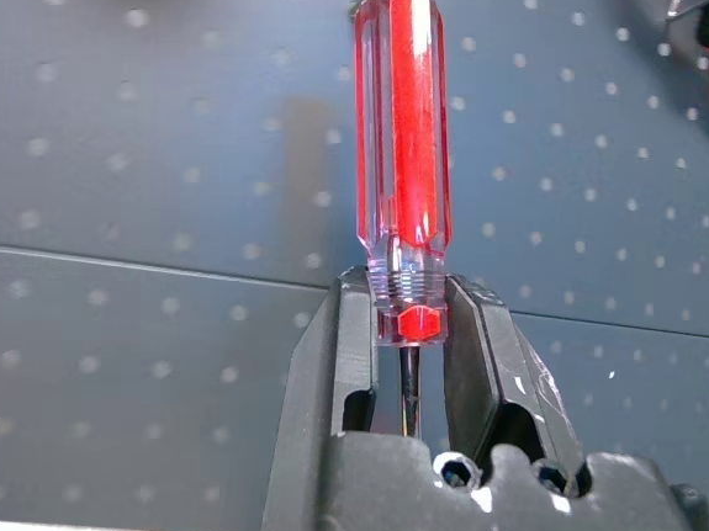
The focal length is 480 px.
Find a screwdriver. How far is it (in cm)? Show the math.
Location: (403, 218)
Edge pixels: (356, 212), (449, 211)
Apparent size = sqrt((449 - 356)**2 + (212 - 211)**2) = 93 px
Real size ~ 3.5 cm
Depth = focal length * real size / apparent size = 480 * 3.5 / 93 = 18.1 cm
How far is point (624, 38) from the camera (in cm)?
22.1
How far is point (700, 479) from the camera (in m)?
0.242
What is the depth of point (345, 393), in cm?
11.4
